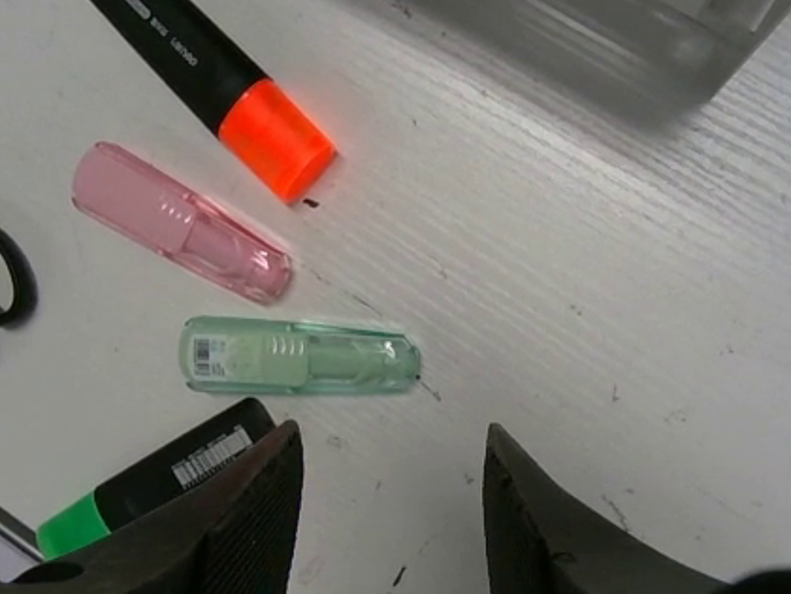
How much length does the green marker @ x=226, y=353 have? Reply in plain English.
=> Probably 85 millimeters.
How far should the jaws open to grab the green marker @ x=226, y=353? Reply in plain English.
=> About 24 millimeters across.
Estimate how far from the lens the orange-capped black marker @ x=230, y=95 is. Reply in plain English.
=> 243 millimeters or so.
